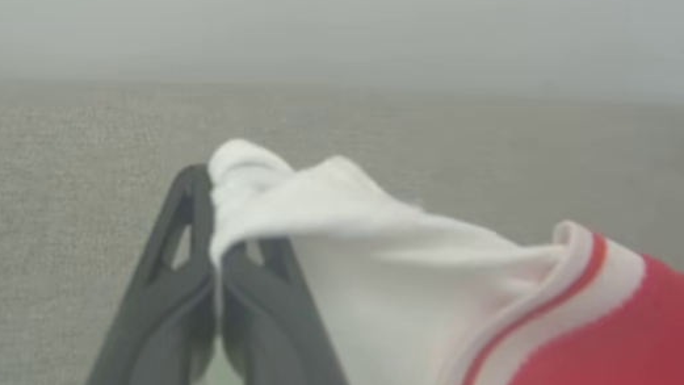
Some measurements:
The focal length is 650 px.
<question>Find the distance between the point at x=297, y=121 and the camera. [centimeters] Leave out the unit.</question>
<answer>38.8</answer>
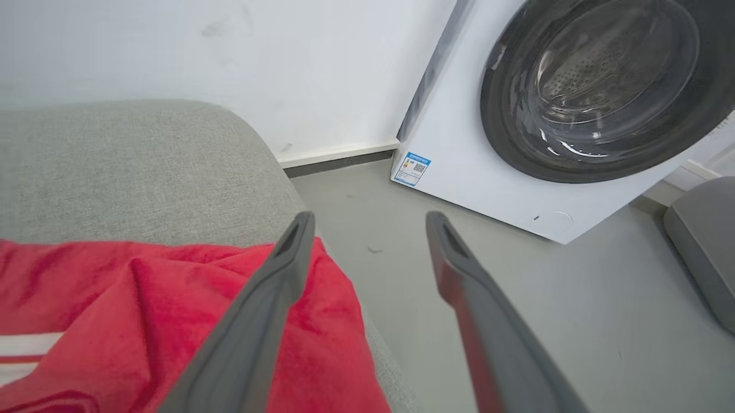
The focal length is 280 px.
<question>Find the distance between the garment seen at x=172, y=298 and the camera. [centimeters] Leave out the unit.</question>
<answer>13.7</answer>
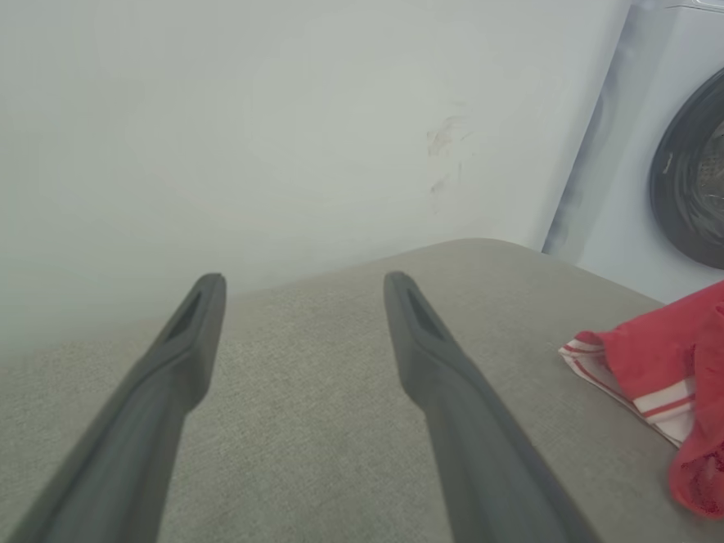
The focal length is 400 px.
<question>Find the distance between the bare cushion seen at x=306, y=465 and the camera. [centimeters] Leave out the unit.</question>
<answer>22.1</answer>
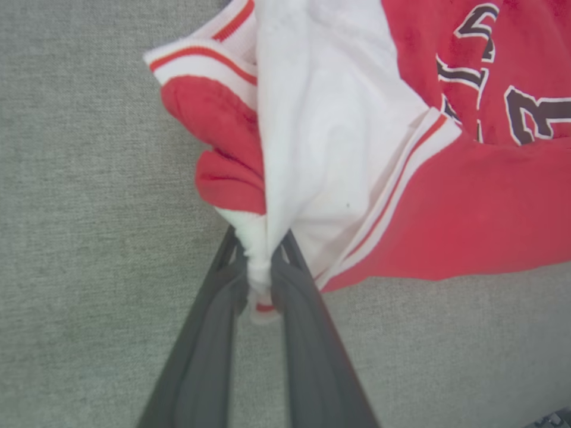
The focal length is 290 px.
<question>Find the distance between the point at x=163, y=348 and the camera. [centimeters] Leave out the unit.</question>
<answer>13.1</answer>
